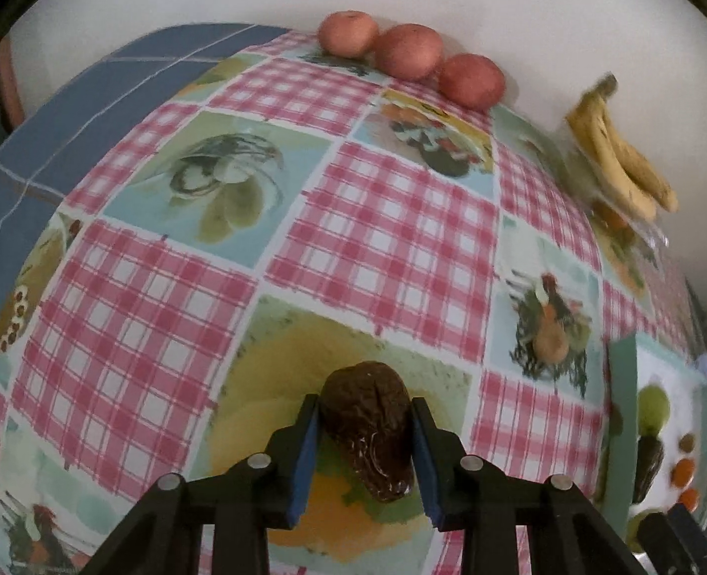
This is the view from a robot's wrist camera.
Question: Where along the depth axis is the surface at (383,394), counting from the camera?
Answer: I'd estimate 10.3 cm.

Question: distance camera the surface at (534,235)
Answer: The surface at (534,235) sits about 20.8 cm away.

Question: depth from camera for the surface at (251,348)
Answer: 12.9 cm.

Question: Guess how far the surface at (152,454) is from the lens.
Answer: I'd estimate 9.7 cm.

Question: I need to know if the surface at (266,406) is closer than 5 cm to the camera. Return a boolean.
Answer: False

